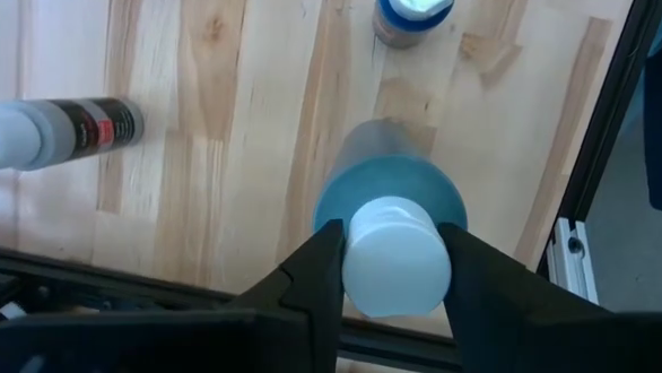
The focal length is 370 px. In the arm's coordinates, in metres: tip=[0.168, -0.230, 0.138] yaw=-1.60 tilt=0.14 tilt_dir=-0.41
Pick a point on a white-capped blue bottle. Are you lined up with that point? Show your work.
White-capped blue bottle: pixel (390, 208)
Where the gripper would land: (390, 236)
Offset right in the image: about -0.001 m
Offset up in the image: about 0.012 m
Image right, in the arm's axes = (cos(yaw), sin(yaw)) = (cos(-1.60), sin(-1.60)) = (-0.029, -1.000)
Image up, in the arm's axes = (-sin(yaw), cos(yaw)) = (1.000, -0.029)
Move = offset right * image right + offset up * image up = -0.001 * (-0.029, -1.000) + 0.012 * (1.000, -0.029) = (0.012, 0.001) m
Target = tip + move = (0.168, -0.230) + (0.012, 0.001) = (0.180, -0.229) m
Distance to move = sqrt(0.012^2 + 0.001^2) = 0.012 m
Lined up (within 0.02 m)? 0.012 < 0.02, so yes
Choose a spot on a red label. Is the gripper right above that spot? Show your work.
Red label: pixel (105, 132)
Where the gripper would land: (390, 236)
Offset right in the image: about -0.149 m
Offset up in the image: about 0.022 m
Image right, in the arm's axes = (cos(yaw), sin(yaw)) = (cos(-1.60), sin(-1.60)) = (-0.029, -1.000)
Image up, in the arm's axes = (-sin(yaw), cos(yaw)) = (1.000, -0.029)
Move = offset right * image right + offset up * image up = -0.149 * (-0.029, -1.000) + 0.022 * (1.000, -0.029) = (0.026, 0.148) m
Target = tip + move = (0.168, -0.230) + (0.026, 0.148) = (0.194, -0.082) m
Distance to move = sqrt(0.026^2 + 0.148^2) = 0.150 m
Lined up (within 0.02 m)? 0.150 >= 0.02, so no
